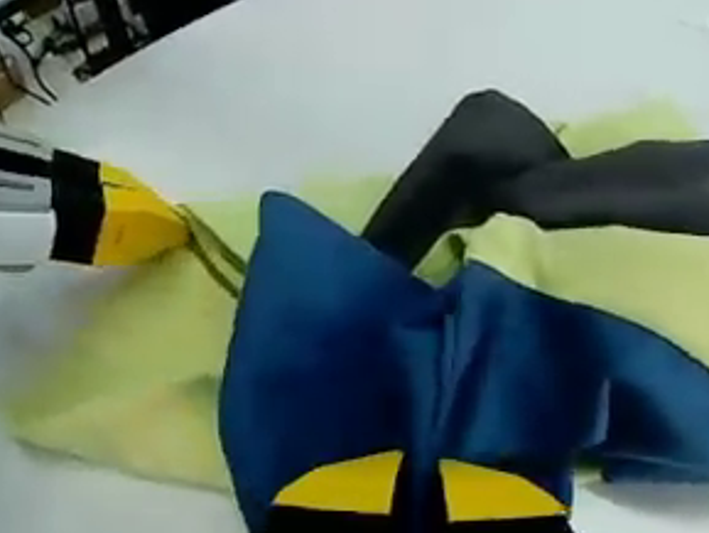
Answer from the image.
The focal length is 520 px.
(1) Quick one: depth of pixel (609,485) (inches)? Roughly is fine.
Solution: 5 inches
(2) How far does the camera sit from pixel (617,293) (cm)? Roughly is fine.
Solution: 12 centimetres
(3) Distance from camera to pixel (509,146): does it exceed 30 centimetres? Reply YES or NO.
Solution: NO
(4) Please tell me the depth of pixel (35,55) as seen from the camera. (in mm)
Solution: 3525 millimetres
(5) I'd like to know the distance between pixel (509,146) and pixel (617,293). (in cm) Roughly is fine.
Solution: 7 centimetres
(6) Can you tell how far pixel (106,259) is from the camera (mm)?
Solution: 190 millimetres
